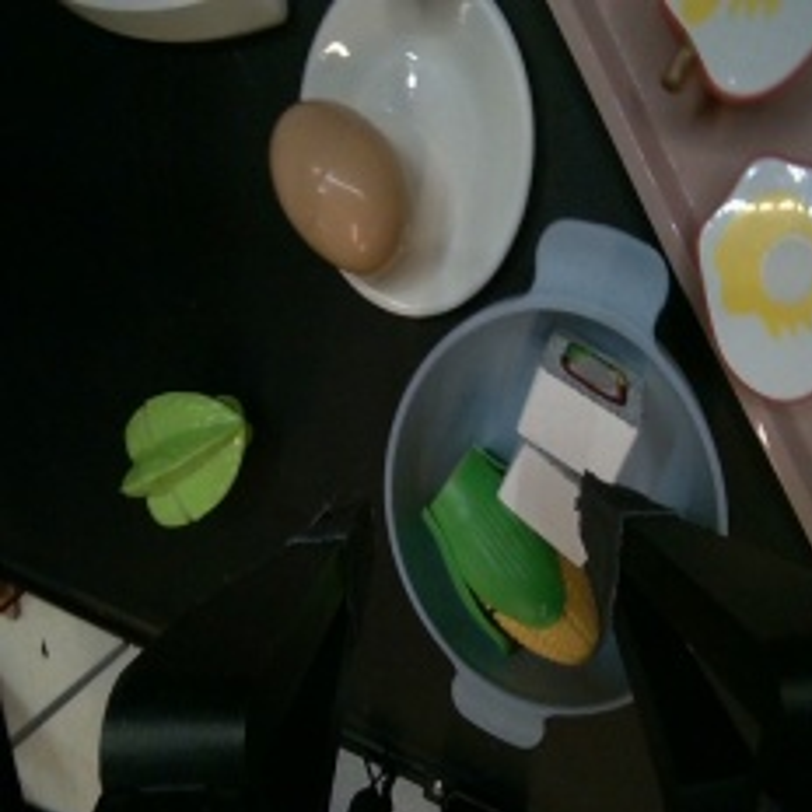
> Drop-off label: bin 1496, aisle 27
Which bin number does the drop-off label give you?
Bin 1496
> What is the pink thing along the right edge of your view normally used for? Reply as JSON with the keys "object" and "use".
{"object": "tray", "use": "holding or carrying items"}
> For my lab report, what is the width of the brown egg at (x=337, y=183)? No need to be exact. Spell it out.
five centimetres
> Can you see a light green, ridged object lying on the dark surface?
Yes, on the left.
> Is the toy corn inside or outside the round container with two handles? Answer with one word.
Inside
